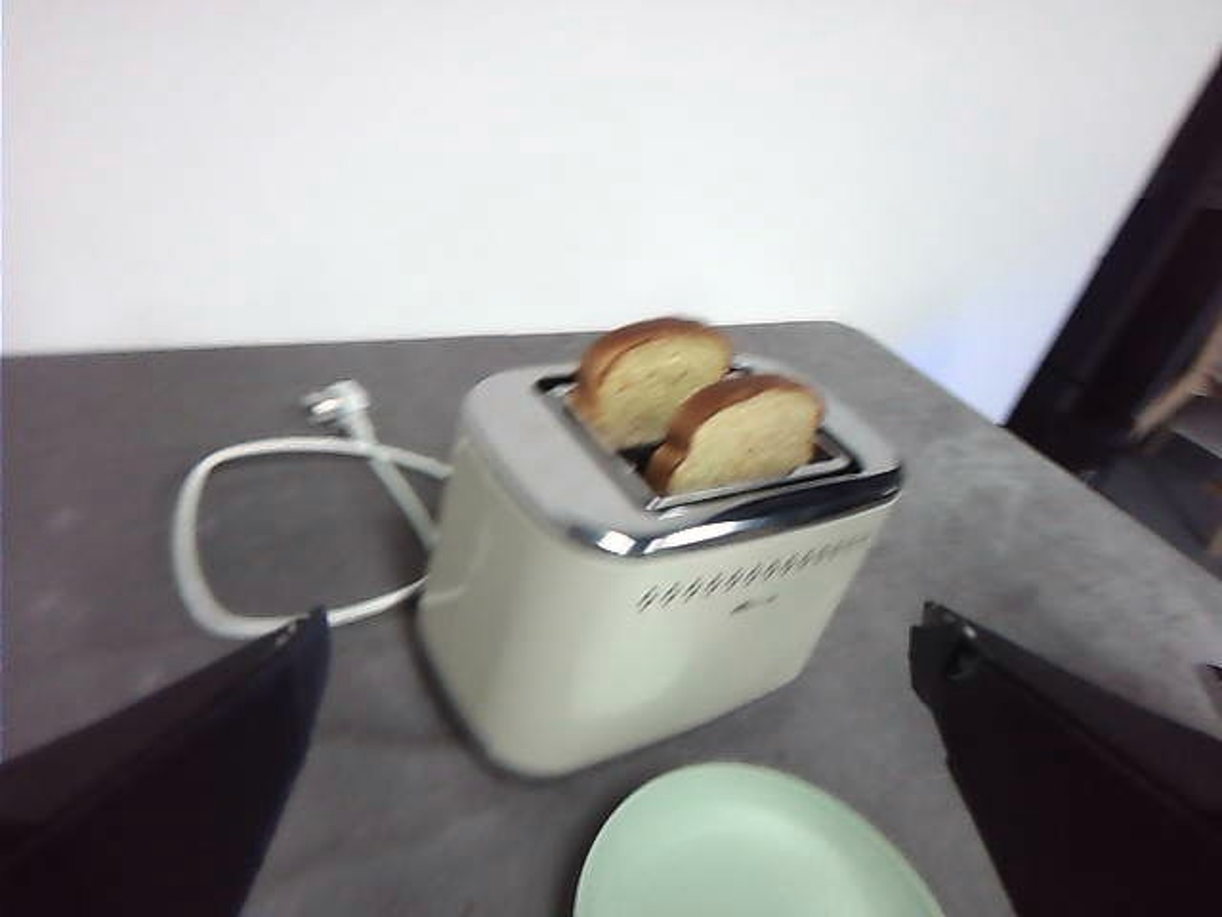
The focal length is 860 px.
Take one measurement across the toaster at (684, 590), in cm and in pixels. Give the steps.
Physical span ≈ 24.3 cm
Endpoints: (433, 553), (833, 612)
Span in pixels = √((833 - 433)² + (612 - 553)²) = 404 px
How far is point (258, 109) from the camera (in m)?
0.657
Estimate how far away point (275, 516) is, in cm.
59.8
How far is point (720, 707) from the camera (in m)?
0.523
